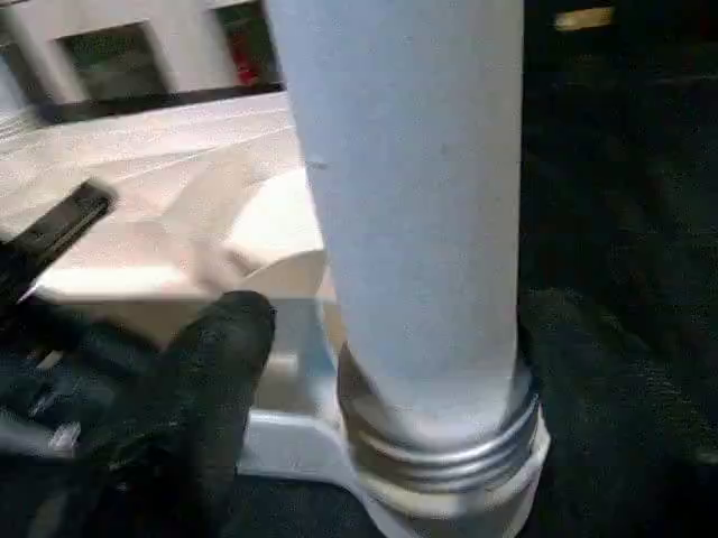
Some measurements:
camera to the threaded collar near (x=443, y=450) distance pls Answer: 9.0 cm
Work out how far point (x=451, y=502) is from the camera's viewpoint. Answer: 9.4 cm
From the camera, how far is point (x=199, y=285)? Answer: 31.4 cm
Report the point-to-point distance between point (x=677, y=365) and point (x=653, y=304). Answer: 4.3 cm
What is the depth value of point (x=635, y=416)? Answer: 6.5 cm
